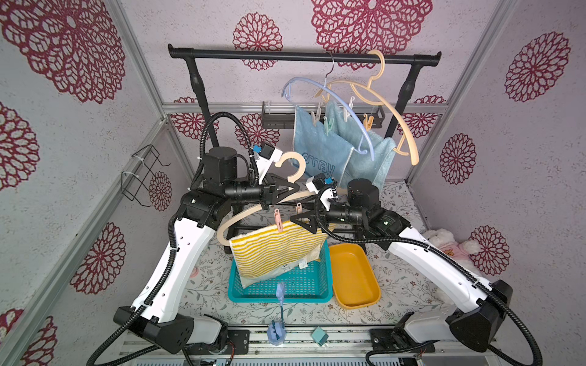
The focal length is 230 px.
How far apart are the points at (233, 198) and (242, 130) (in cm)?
15.1
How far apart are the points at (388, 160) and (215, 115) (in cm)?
47.3
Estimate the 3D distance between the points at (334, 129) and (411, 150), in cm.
29.2
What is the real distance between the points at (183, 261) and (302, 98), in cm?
78.2
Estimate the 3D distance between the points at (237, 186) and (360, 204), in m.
0.29
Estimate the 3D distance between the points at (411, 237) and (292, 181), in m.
0.30
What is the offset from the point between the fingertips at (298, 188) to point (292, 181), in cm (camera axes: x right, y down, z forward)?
-1.6, -1.8, -1.2
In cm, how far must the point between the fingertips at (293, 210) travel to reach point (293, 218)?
4.0
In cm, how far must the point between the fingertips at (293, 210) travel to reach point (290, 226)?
4.9
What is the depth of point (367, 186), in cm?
51.4
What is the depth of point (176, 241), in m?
0.42
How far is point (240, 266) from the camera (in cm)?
69.8
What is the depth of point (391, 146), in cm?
60.9
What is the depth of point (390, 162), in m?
0.65
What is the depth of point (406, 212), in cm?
110.6
